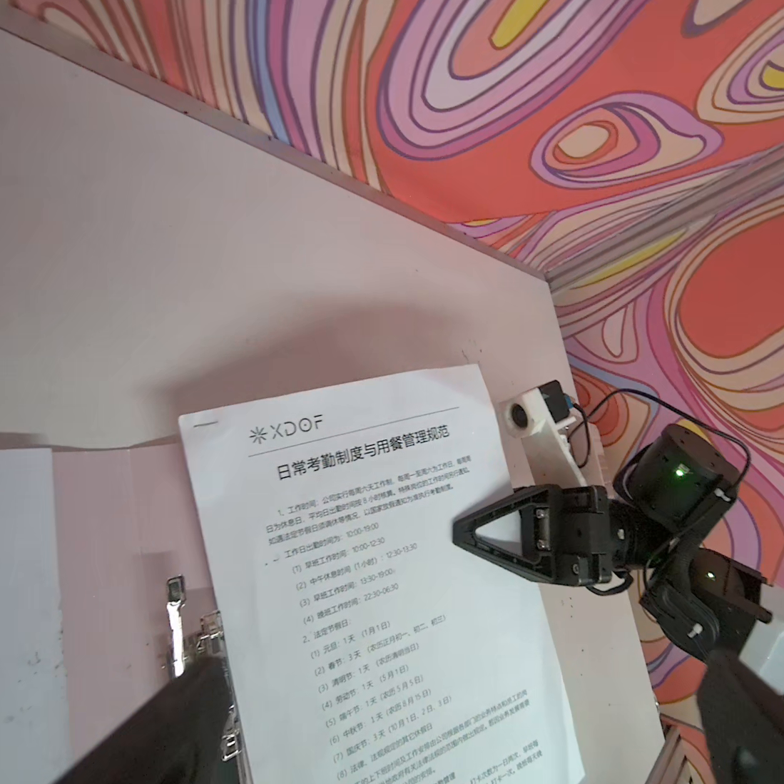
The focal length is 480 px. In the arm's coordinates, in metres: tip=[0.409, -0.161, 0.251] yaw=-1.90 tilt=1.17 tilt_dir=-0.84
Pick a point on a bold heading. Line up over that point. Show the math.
Bold heading: pixel (364, 454)
Where the gripper would land: (78, 682)
Gap right in the image: about 0.105 m
Gap up in the image: about 0.123 m
Image right, in the arm's axes = (cos(yaw), sin(yaw)) = (cos(-1.90), sin(-1.90)) = (-0.323, -0.946)
Image up, in the arm's axes = (-sin(yaw), cos(yaw)) = (0.946, -0.323)
Move = gap right * image right + gap up * image up = 0.105 * (-0.323, -0.946) + 0.123 * (0.946, -0.323) = (0.082, -0.139) m
New position = tip + move = (0.409, -0.161) + (0.082, -0.139) = (0.491, -0.300) m
Distance to move = sqrt(0.082^2 + (-0.139)^2) = 0.161 m
Lined up already (within 0.02 m)? 0.161 >= 0.02, so no
